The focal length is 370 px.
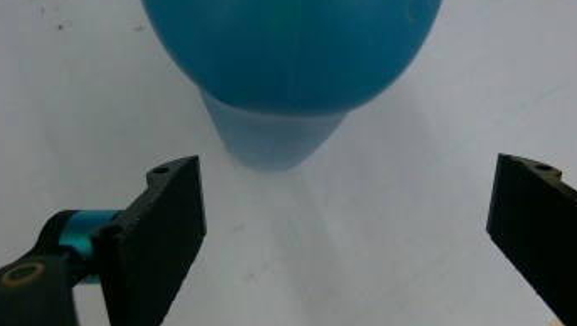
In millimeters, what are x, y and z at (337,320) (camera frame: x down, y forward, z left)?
(90, 209, -28)

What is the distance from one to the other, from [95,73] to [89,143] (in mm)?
39

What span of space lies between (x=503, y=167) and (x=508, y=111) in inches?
6.18

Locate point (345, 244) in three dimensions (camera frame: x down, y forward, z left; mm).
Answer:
(47, 212, -33)

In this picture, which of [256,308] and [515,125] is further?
[515,125]

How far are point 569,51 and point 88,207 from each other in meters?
0.31

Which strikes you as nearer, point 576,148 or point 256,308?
point 256,308

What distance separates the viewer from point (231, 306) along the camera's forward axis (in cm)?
20.3

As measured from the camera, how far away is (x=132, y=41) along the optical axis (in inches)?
8.03

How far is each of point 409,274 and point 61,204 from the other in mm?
197

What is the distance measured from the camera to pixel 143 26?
0.672ft

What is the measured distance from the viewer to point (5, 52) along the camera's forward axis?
0.20 meters

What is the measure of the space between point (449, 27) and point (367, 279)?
6.51 inches

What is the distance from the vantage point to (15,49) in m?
0.20

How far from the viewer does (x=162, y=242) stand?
0.08 meters

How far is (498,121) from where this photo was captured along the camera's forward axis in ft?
0.74

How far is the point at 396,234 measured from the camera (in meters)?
0.22

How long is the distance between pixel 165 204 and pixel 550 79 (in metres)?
0.26

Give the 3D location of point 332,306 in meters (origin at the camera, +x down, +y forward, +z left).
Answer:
(0.082, 0.209, -0.025)

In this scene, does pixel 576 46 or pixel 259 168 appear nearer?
pixel 259 168

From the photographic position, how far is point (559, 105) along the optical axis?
0.23m
